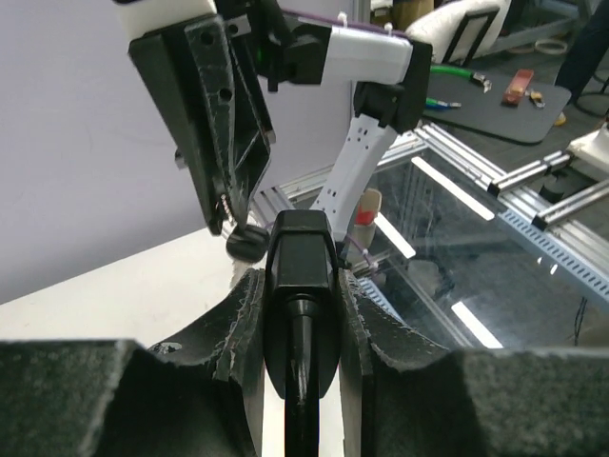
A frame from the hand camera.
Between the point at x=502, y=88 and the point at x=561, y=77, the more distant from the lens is the point at x=561, y=77.
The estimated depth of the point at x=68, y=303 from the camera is 28.2 inches.
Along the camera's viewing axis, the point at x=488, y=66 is 109.6 inches out.
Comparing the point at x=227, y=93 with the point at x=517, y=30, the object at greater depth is the point at x=517, y=30.
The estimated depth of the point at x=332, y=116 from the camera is 33.8 inches.
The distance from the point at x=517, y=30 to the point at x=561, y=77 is 33.3 inches.
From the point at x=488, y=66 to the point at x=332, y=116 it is 99.7 inches.
